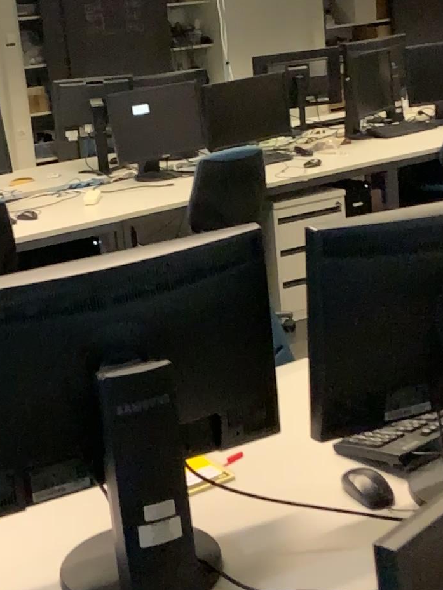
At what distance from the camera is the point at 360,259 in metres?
1.57

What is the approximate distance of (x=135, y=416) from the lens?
1.42m

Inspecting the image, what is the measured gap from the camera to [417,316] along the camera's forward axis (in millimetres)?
1638

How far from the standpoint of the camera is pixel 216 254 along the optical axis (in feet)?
5.14

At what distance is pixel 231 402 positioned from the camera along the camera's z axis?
1.63 metres

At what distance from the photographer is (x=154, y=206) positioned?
4.62 metres

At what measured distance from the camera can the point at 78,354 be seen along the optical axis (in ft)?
4.83

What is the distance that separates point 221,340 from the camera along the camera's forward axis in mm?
1588
